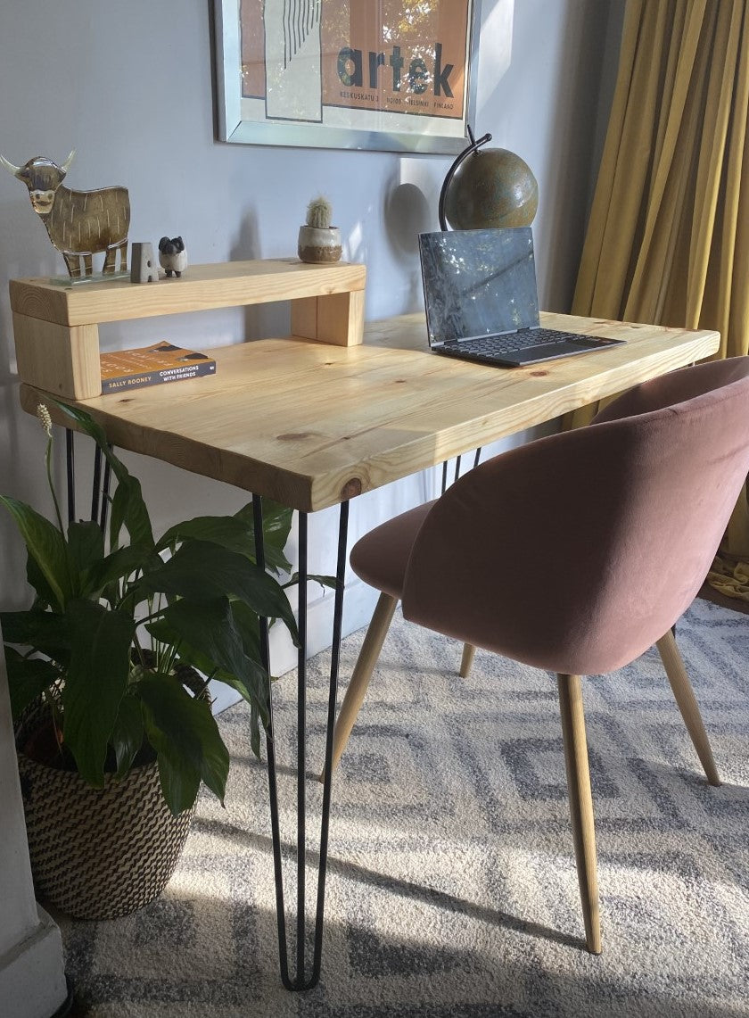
How much more distant than the woven basket planter at 99,839 is the laptop at 489,300? In m, please. Return JSON. -> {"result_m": 0.47}
Using depth, how far is the book at 152,367 from the woven basket planter at 99,839? In m, please. Return JSON. -> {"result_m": 0.76}
Please estimate how far the globe stand at 454,169 lies from the point at 27,231. In m, please. Return JSON. -> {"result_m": 0.96}
